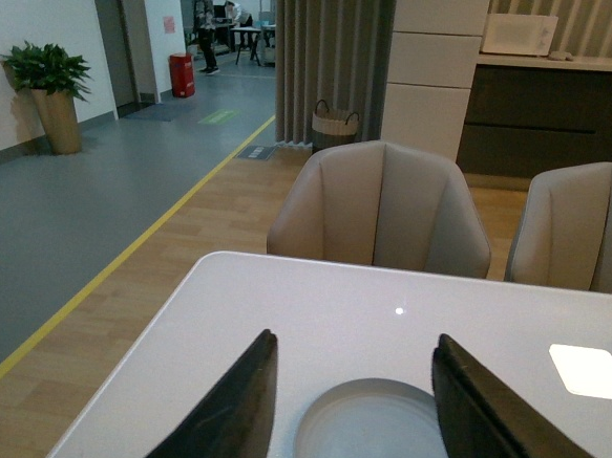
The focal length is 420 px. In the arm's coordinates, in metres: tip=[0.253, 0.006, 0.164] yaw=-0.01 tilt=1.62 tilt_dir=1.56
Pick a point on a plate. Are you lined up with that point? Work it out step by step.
Plate: pixel (370, 445)
Where the gripper would land if lowered straight down: below the picture
Error right in the picture ≈ 0.063 m
Error up in the picture ≈ 0.240 m
Picture right, in the arm's axes = (cos(yaw), sin(yaw)) = (cos(-0.01), sin(-0.01)) = (1.000, -0.010)
Picture up, in the arm's axes = (-sin(yaw), cos(yaw)) = (0.010, 1.000)
Move = error right × picture right + error up × picture up = 0.063 × (1.000, -0.010) + 0.240 × (0.010, 1.000) = (0.065, 0.239) m
New position = tip + move = (0.253, 0.006) + (0.065, 0.239) = (0.318, 0.245) m
Length of the move = √(0.065² + 0.239²) = 0.248 m
Lined up (within 0.02 m)? 0.248 ≥ 0.02, so no
